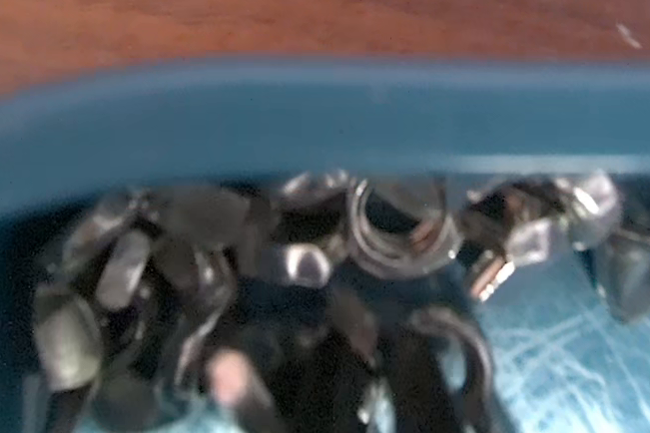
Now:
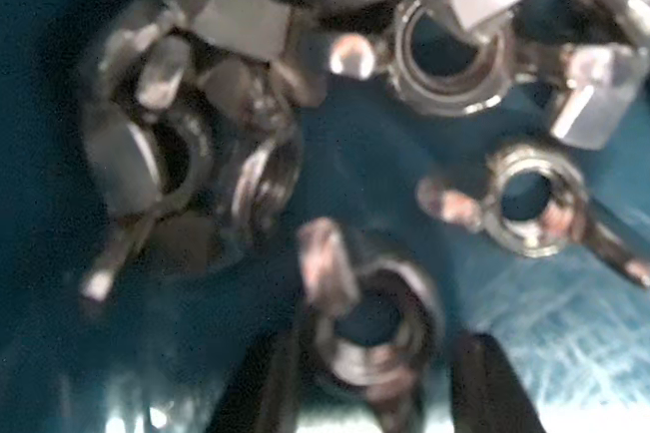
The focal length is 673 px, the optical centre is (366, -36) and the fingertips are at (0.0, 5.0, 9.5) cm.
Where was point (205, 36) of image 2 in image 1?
[167, 225]
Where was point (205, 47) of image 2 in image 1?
[166, 234]
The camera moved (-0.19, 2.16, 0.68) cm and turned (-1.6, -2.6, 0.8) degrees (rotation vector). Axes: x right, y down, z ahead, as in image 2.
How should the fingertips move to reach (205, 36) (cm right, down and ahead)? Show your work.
In image 1: (167, 225)
Lens distortion: small, but non-square pixels can throw off triangulation
Estimated depth ≈ 7.9 cm
Right of the camera = (x - centre x) × depth / focal length = (205 - 366) × 7.9 / 673 = -1.9 cm
Down from the camera = (y - centre y) × depth / focal length = (36 - (-36)) × 7.9 / 673 = 0.8 cm
From the fingertips = (right, down, depth) - fingertips = (-1.9, 0.8, 7.9) - (0.0, 5.0, 9.5) = (-1.9, -4.2, -1.6) cm
Between the fingers? no
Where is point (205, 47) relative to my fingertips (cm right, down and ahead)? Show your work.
In image 1: (166, 234)
Lens distortion: small, but non-square pixels can throw off triangulation
Estimated depth ≈ 8.3 cm
Right of the camera = (x - centre x) × depth / focal length = (205 - 366) × 8.3 / 673 = -2.0 cm
Down from the camera = (y - centre y) × depth / focal length = (47 - (-36)) × 8.3 / 673 = 1.0 cm
From the fingertips = (right, down, depth) - fingertips = (-2.0, 1.0, 8.3) - (0.0, 5.0, 9.5) = (-2.0, -4.0, -1.2) cm
Between the fingers? no
